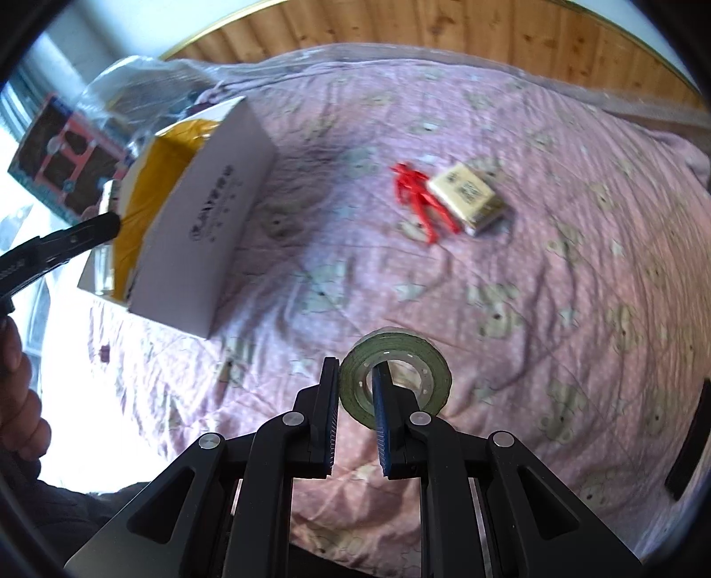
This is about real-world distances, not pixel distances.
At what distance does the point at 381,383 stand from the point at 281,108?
55.6 centimetres

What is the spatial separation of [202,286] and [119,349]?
258mm

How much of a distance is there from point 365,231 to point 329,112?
10.76 inches

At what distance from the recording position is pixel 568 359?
0.655ft

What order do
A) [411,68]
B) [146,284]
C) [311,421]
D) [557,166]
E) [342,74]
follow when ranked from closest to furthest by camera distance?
1. [311,421]
2. [146,284]
3. [557,166]
4. [411,68]
5. [342,74]

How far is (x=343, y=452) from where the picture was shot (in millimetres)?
223

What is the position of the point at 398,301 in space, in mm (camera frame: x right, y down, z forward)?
(44, 6, 262)

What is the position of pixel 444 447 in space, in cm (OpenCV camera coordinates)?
(2.6, 4.3, 6.5)

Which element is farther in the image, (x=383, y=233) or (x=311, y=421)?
(x=383, y=233)

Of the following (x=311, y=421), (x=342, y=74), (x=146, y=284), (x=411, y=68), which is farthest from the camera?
(x=342, y=74)

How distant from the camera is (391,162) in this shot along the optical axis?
0.325 meters

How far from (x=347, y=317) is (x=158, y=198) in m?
0.421

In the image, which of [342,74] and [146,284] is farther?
[342,74]

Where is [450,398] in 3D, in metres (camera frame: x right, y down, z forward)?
(0.086, 0.091, 0.219)

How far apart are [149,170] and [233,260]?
27.3 cm

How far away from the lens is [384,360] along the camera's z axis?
0.112 m

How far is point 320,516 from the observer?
0.593 ft

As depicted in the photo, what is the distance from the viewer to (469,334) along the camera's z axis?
0.236 metres

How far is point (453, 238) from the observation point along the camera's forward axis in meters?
0.270

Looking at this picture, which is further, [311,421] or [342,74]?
[342,74]

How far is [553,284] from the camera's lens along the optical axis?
22.8 cm

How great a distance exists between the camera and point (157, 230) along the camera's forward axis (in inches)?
8.28

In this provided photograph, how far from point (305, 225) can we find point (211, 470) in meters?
0.294
